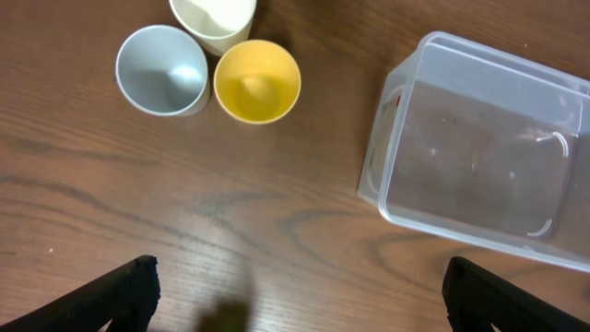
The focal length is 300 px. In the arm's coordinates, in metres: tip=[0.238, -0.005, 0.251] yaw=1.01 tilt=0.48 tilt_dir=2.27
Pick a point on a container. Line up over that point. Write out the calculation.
Container: pixel (476, 175)
Spot straight below the gripper: (261, 194)
Offset right in the image ~ 0.279 m
Offset up in the image ~ 0.023 m
Image right, in the arm's axes = (cos(yaw), sin(yaw)) = (cos(1.01), sin(1.01)) = (0.532, 0.847)
Image up, in the arm's axes = (-sin(yaw), cos(yaw)) = (-0.847, 0.532)
Move = offset right * image right + offset up * image up = 0.279 * (0.532, 0.847) + 0.023 * (-0.847, 0.532) = (0.129, 0.249) m
Goal = tip + move = (0.238, -0.005) + (0.129, 0.249) = (0.367, 0.244) m
Distance to move = sqrt(0.129**2 + 0.249**2) = 0.280 m
Lined up before the move (within 0.02 m)? 0.280 >= 0.02, so no
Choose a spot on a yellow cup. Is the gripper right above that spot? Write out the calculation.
Yellow cup: pixel (256, 79)
Spot straight below the gripper: (261, 194)
Offset right in the image ~ -0.006 m
Offset up in the image ~ 0.131 m
Image right, in the arm's axes = (cos(yaw), sin(yaw)) = (cos(1.01), sin(1.01)) = (0.532, 0.847)
Image up, in the arm's axes = (-sin(yaw), cos(yaw)) = (-0.847, 0.532)
Move = offset right * image right + offset up * image up = -0.006 * (0.532, 0.847) + 0.131 * (-0.847, 0.532) = (-0.114, 0.065) m
Goal = tip + move = (0.238, -0.005) + (-0.114, 0.065) = (0.124, 0.060) m
Distance to move = sqrt((-0.114)**2 + 0.065**2) = 0.131 m
Lined up (within 0.02 m)? 0.131 >= 0.02, so no
